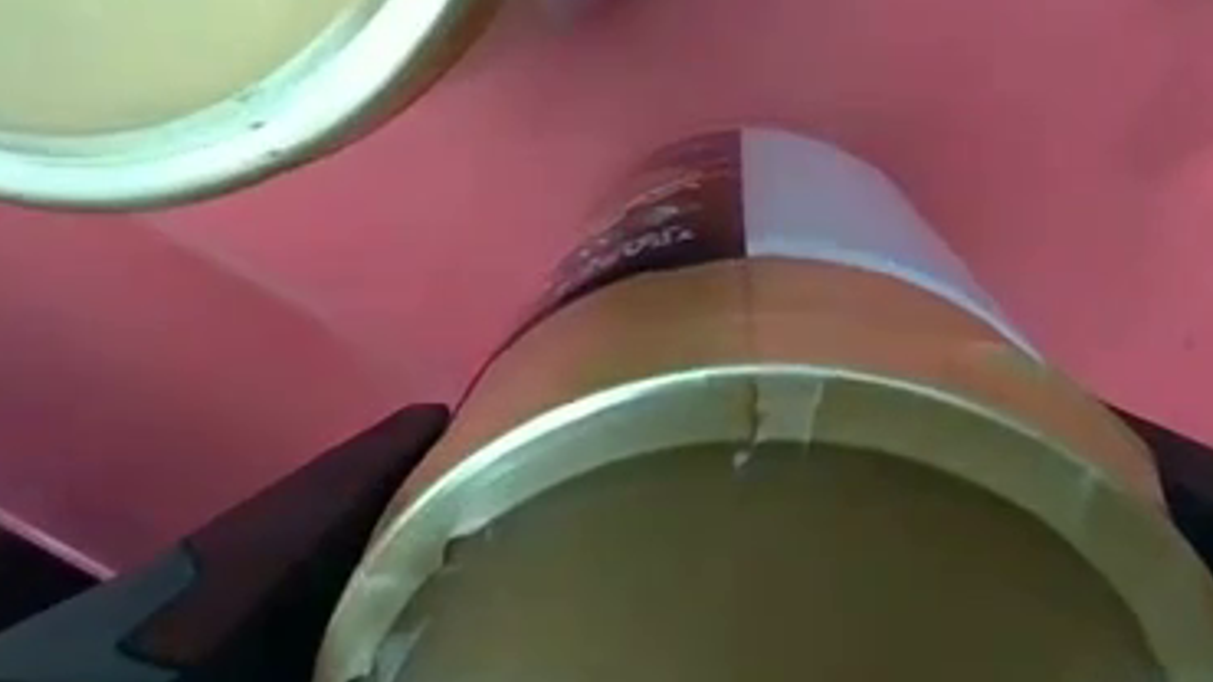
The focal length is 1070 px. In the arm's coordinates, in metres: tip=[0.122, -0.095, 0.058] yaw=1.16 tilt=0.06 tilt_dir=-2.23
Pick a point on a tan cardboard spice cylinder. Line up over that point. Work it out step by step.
Tan cardboard spice cylinder: pixel (775, 588)
Where the gripper would land: (732, 454)
Gap right in the image ≈ 0.002 m
Gap up in the image ≈ 0.016 m (measured parallel to the ground, though from here the point appears below the landing spot)
Image right, in the arm's axes = (cos(yaw), sin(yaw)) = (cos(1.16), sin(1.16)) = (0.399, 0.917)
Image up, in the arm's axes = (-sin(yaw), cos(yaw)) = (-0.917, 0.399)
Move = gap right × image right + gap up × image up = 0.002 × (0.399, 0.917) + 0.016 × (-0.917, 0.399) = (-0.014, 0.008) m
Goal = tip + move = (0.122, -0.095) + (-0.014, 0.008) = (0.108, -0.087) m
Length of the move = √((-0.014)² + 0.008²) = 0.016 m
Lined up before the move (within 0.02 m)? 0.016 < 0.02, so yes
